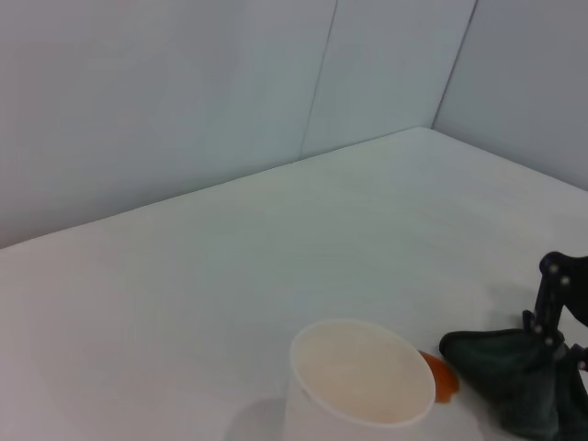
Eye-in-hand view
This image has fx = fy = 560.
Distance from camera to the surface at (530, 58) minus distance to the surface at (202, 193): what is it? Roughly is fine. The gap is 27cm.
What is the direct line distance between the rag at (496, 364) and the stain at (443, 382)? Roughly is fine. 4cm or so.
Can you tell how far the surface at (512, 312) is from the camera? Roughly is fine. Its depth is about 51cm.
State how much farther from the camera the surface at (313, 147) is than the surface at (107, 150). Roughly is fine. 24cm behind.
What's the range from the camera to the stain at (443, 382)? Roughly is fine. 40cm or so.
Find out if the rag at (496, 364) is farther than 20cm from the camera
Answer yes or no. yes
Estimate depth: the surface at (579, 177). Roughly is fine. I'd estimate 86cm.
